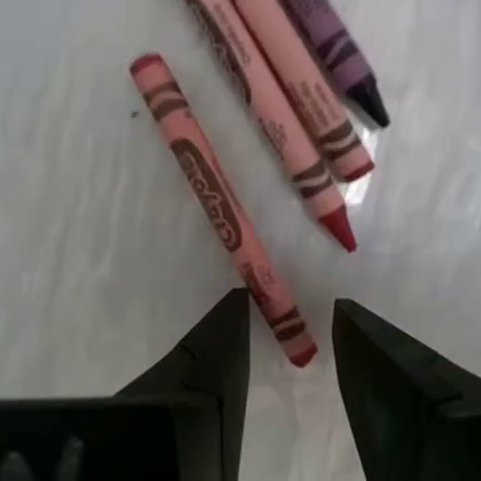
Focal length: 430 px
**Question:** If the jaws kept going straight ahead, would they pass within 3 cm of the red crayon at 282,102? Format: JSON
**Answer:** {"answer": false}

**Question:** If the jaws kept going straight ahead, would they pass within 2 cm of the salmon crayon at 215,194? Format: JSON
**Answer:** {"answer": false}

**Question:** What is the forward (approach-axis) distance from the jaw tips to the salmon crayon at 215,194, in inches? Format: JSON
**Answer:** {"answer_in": 0.2}

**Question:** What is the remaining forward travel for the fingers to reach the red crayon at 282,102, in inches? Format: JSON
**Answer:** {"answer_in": 0.4}

